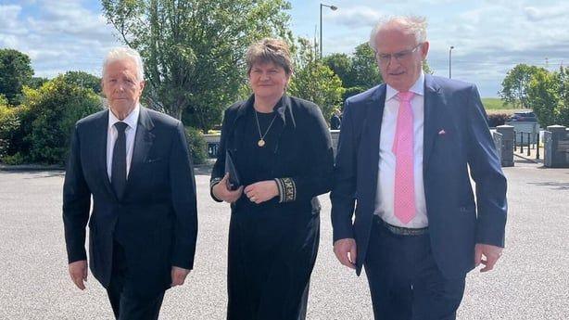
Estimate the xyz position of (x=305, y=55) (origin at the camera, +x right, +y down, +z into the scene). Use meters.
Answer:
(0.85, -4.25, 25.23)

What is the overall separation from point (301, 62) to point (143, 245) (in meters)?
22.6

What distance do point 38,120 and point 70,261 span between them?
16207mm

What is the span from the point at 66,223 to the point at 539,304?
12.7 ft

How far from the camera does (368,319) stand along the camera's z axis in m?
4.79

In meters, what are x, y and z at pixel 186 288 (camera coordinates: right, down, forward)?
(-0.89, 1.17, 5.65)

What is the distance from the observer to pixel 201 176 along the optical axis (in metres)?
15.9

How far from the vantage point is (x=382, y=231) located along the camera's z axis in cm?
315

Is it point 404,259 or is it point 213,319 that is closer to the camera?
point 404,259

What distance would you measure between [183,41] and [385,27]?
57.1 ft

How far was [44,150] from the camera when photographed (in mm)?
18188

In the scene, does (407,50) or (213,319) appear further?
(213,319)

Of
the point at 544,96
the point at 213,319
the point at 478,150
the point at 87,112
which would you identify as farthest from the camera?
the point at 544,96

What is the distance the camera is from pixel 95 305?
17.1 ft

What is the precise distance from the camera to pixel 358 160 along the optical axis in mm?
3176

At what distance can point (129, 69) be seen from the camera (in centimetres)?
306

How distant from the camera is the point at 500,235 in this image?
118 inches

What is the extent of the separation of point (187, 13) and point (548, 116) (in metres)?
14.5

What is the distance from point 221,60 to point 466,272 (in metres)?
17.5

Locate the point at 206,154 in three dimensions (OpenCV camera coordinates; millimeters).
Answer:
(-2467, -175, 19594)

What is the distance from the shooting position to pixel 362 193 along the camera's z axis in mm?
3137

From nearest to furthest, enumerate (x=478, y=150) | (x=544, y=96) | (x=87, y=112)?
1. (x=478, y=150)
2. (x=87, y=112)
3. (x=544, y=96)

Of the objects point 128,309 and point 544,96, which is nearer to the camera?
point 128,309
